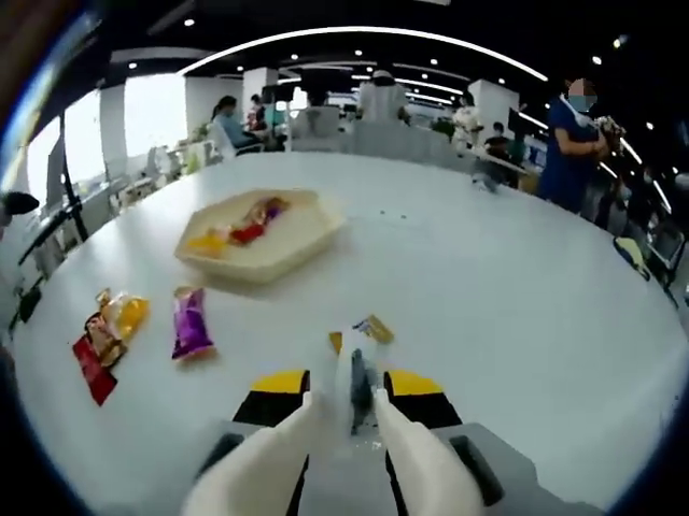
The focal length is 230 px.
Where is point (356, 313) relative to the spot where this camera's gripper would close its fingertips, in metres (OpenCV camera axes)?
(-0.004, -0.016, 0.060)

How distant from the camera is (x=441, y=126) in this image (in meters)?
2.36

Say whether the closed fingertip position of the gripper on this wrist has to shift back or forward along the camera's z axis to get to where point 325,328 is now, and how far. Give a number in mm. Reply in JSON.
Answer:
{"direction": "forward", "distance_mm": 46}

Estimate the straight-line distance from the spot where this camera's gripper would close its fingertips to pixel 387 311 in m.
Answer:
0.07

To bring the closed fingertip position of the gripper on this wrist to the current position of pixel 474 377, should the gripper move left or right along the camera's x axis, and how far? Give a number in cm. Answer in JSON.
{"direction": "right", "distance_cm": 8.3}

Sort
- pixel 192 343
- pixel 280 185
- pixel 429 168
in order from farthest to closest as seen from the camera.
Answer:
1. pixel 429 168
2. pixel 280 185
3. pixel 192 343

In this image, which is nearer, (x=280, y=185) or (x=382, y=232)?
(x=382, y=232)

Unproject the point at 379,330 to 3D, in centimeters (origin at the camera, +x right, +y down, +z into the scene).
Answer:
(2.4, 4.9, 16.9)

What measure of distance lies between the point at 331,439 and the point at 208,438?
8.8 centimetres

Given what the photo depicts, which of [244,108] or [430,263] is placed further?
[244,108]

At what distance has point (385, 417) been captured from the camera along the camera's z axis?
63 millimetres

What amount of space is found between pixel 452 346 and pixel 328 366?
9.8 cm

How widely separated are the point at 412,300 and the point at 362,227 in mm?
145

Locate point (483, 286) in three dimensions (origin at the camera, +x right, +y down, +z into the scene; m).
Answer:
(0.151, 0.023, 0.223)

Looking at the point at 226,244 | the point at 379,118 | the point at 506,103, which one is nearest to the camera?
the point at 226,244

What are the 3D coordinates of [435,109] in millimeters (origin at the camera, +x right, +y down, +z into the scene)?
(2363, -4286, 4800)

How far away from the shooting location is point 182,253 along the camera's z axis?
0.646ft

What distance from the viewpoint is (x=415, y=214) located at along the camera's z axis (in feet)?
1.20

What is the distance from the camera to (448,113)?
187.96 inches

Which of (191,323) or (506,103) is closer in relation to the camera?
(191,323)

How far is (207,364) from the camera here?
133 mm

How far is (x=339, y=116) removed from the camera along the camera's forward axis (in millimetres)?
1585

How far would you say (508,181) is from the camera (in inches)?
115.11

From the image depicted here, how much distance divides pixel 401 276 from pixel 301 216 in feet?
0.54

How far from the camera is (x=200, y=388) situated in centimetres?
11.7

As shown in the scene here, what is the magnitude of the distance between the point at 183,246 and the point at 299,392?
8.72 inches

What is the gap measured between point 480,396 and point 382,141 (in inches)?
38.72
